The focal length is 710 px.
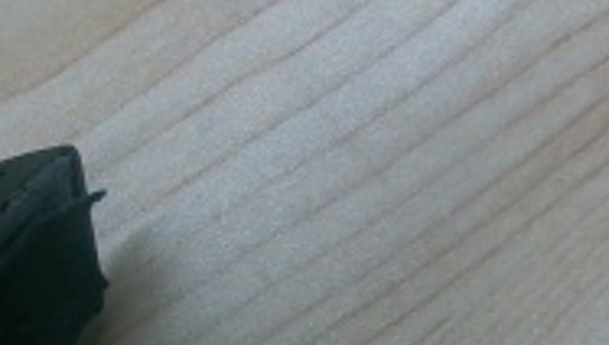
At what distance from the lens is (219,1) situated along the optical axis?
0.12 metres

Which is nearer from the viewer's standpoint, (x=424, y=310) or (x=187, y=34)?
(x=424, y=310)

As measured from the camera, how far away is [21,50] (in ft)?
0.40

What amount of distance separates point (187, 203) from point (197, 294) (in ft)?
0.05

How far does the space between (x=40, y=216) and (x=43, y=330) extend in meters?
0.01

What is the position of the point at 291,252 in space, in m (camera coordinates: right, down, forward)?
(-0.002, 0.011, 0.102)

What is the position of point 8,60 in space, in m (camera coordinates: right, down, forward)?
(-0.047, -0.018, 0.120)

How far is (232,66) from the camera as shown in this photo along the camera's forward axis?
115 millimetres

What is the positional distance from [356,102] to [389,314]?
0.03 m

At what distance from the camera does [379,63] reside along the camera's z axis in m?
0.11

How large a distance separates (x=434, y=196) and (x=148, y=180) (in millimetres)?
43

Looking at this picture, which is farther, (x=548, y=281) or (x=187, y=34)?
(x=187, y=34)

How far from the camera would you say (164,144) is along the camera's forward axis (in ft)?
0.36

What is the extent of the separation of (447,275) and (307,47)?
43 mm

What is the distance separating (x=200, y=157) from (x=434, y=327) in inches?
1.70

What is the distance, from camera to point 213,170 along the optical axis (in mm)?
108

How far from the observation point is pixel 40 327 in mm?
78

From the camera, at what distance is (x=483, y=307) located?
0.314ft

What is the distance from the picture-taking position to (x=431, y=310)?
0.316 feet

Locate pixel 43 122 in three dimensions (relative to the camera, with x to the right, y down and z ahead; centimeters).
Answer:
(-4.0, -0.8, 11.5)
